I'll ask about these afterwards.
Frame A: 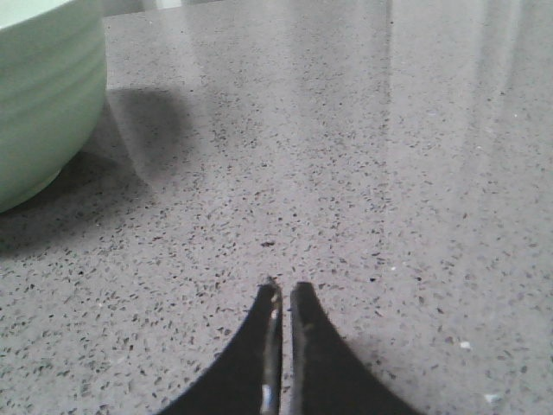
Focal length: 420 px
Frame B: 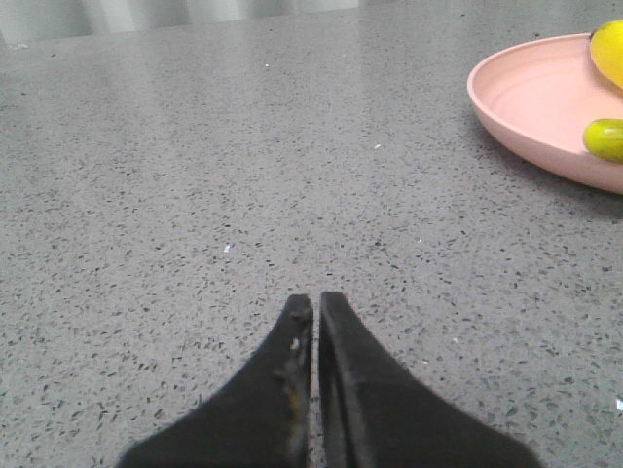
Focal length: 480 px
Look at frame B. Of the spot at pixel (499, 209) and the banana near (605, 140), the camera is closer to the banana near (605, 140).
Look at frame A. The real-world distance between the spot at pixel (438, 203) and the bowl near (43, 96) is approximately 0.19 meters.
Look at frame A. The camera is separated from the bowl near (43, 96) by 0.19 meters.
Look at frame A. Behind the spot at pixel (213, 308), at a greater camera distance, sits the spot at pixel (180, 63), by 0.24 meters.
